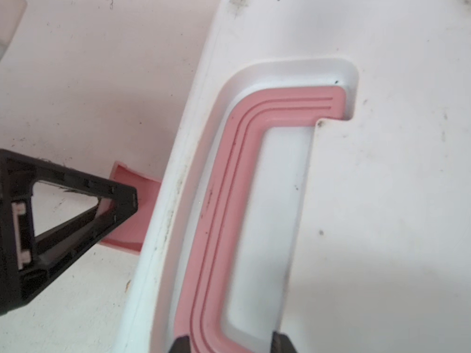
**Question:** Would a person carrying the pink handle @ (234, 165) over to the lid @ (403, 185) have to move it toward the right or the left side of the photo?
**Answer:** right

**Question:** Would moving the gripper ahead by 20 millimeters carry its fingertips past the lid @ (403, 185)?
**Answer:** no

